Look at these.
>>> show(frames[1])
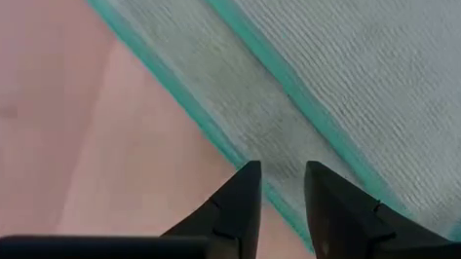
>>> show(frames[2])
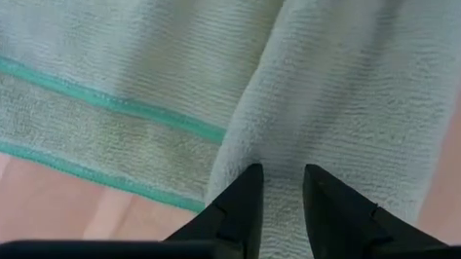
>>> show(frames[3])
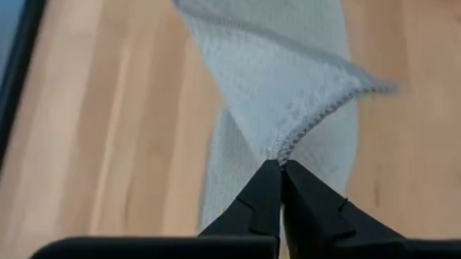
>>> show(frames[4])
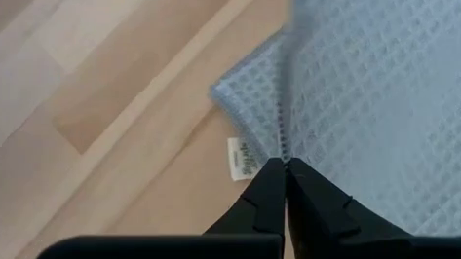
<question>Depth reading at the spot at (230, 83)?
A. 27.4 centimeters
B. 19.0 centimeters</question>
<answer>B</answer>
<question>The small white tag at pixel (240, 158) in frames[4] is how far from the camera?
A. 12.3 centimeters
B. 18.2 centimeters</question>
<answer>B</answer>
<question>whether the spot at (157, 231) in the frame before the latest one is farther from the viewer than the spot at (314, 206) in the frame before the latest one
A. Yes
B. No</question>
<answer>A</answer>
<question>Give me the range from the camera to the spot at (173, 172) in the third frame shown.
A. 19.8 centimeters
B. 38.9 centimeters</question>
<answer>B</answer>
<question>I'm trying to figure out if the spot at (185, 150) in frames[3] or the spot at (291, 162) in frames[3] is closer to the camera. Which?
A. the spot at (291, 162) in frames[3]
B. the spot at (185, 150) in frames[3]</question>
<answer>A</answer>
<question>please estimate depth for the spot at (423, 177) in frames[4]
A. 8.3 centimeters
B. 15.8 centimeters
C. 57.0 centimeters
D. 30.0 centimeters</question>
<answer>B</answer>
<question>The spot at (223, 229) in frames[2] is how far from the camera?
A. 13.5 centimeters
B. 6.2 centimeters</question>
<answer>B</answer>
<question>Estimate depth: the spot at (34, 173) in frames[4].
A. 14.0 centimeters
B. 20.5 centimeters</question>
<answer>B</answer>
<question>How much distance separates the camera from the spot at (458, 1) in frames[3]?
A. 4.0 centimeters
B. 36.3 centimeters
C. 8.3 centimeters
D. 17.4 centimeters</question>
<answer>B</answer>
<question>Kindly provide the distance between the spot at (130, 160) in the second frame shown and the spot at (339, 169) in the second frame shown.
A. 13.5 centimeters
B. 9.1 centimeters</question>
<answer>B</answer>
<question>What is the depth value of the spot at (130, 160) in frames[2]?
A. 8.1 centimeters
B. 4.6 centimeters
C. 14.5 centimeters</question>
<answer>C</answer>
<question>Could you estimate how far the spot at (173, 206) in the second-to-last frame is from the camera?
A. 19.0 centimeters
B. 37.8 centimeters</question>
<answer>B</answer>
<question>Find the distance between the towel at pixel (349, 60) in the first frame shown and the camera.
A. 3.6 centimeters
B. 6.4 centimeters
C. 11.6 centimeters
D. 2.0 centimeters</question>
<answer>C</answer>
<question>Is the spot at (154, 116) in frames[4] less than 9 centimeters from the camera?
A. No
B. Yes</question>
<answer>A</answer>
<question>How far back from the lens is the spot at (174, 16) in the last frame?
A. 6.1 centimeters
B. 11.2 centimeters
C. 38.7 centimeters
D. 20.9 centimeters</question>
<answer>D</answer>
